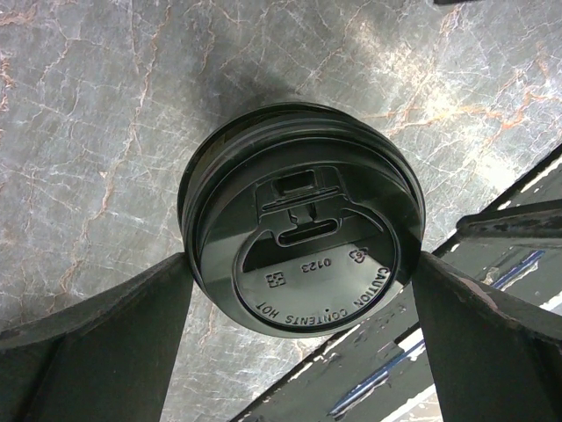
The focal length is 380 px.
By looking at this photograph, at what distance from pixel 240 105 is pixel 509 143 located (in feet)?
0.588

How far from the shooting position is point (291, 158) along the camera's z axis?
11.4 centimetres

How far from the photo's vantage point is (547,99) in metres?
0.232

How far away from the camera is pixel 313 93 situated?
0.221 m

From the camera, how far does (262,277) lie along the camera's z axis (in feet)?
0.433

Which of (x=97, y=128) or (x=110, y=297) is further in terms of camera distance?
(x=97, y=128)

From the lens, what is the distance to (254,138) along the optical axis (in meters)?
0.119

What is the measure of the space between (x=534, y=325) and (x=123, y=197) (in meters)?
0.230

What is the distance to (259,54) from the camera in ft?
0.688

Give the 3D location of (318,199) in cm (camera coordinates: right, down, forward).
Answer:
(1.2, -0.4, 11.9)

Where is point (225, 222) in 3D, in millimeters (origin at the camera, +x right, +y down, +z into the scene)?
(-17, 4, 118)

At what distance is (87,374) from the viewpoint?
0.080m

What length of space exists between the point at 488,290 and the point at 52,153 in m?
0.236

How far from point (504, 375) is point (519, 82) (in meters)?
0.213

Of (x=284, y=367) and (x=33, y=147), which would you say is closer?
(x=33, y=147)

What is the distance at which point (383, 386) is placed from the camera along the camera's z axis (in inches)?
13.55

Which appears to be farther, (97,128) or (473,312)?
(97,128)

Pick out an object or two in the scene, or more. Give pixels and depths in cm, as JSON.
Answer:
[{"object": "black lid", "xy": [303, 242], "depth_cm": 12.7}]
